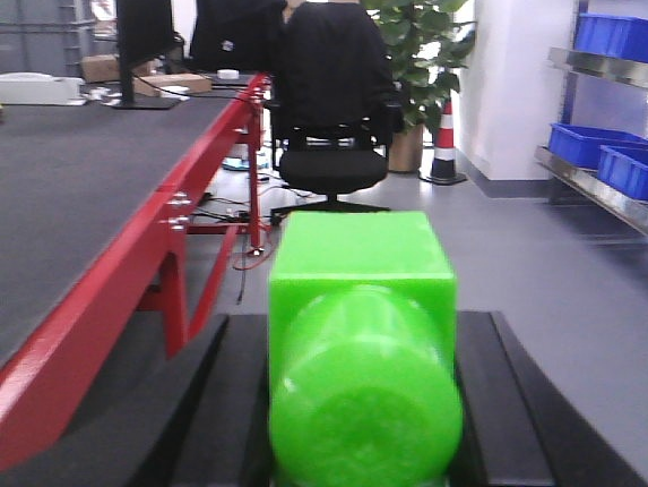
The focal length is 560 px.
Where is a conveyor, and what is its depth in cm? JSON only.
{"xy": [78, 181], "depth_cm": 112.3}
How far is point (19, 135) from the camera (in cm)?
143.0
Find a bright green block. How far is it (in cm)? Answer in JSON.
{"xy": [363, 271], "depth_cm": 9.5}
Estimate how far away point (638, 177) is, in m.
2.198
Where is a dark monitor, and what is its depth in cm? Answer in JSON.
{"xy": [141, 13], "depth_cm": 165.0}
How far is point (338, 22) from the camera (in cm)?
260.1
